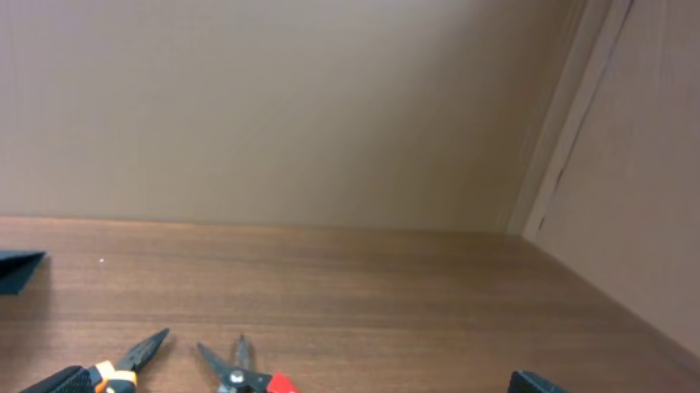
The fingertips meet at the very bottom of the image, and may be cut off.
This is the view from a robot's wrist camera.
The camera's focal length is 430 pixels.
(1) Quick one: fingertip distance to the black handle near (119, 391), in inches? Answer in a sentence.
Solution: Measured from the fingertips, the black handle near (119, 391) is 10.2 inches away.
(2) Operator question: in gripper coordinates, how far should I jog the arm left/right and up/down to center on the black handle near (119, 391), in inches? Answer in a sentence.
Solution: In the end effector's frame, pointing the fingers straight at the black handle near (119, 391) calls for a shift of 5.2 inches to the left and 6.2 inches down.
